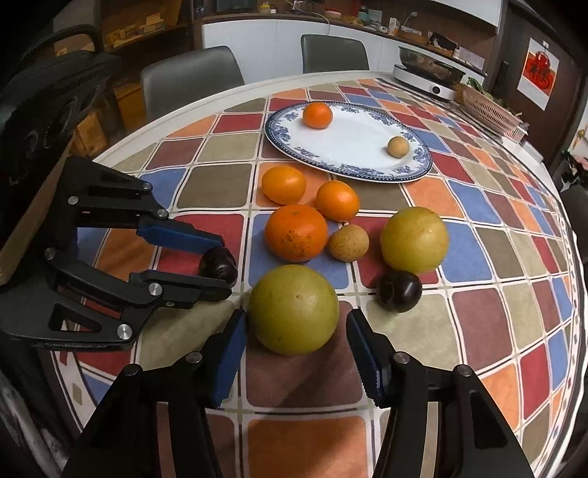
Prompt: In the horizontal range covered by the small dark round fruit near (x=399, y=292) and the green fruit near (x=293, y=309), is the green fruit near (x=293, y=309) at the right or left end?
Response: Left

Prompt: If the picture were rotated 90 degrees to the right, would the green fruit near (x=293, y=309) sit above or below the small dark round fruit near (x=399, y=292)?
Response: Above

Prompt: To get the small tan speckled fruit near (x=350, y=243) sharp after focusing on the green fruit near (x=293, y=309), would the focus have to move farther out?
Response: Yes

Prompt: In a depth map from this camera where larger values mean farther, would the green fruit near (x=293, y=309) have a larger value than the small tan speckled fruit near (x=350, y=243)?
Response: No

